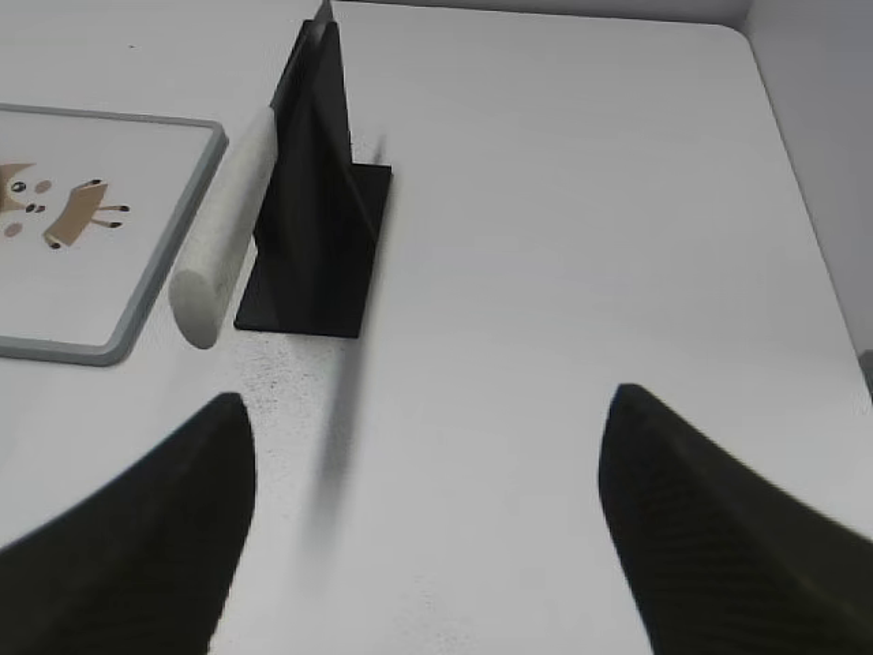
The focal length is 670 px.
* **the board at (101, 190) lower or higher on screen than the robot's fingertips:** higher
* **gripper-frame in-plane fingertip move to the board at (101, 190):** 23 cm to the left, 5 cm down
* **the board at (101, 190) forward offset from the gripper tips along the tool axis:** 37 cm
